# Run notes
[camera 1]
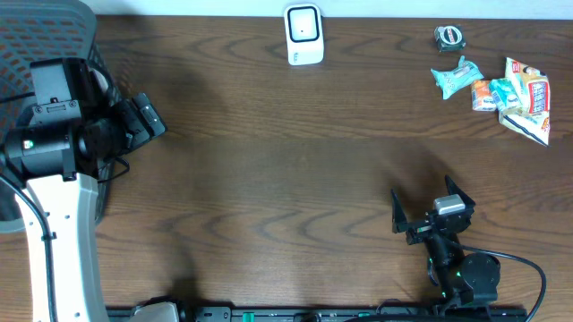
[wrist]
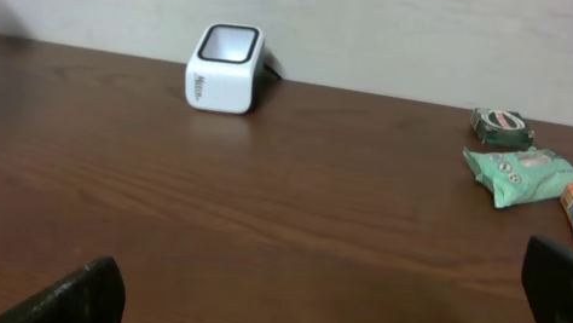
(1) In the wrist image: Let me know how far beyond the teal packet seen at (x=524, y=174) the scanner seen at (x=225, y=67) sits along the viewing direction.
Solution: ~4.8 inches
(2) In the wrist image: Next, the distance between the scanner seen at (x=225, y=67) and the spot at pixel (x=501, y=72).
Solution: ~15.2 inches
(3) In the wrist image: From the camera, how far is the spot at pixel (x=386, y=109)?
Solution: ~22.1 inches
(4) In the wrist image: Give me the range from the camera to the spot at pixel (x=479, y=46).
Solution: ~20.7 inches
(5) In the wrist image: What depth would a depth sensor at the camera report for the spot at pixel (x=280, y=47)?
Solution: ~24.0 inches
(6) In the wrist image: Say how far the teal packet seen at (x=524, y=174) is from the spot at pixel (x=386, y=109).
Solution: ~8.8 inches
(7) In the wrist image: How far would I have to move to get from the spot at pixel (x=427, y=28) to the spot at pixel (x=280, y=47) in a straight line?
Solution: ~8.7 inches
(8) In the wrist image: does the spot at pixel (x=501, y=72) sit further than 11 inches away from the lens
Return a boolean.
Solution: true
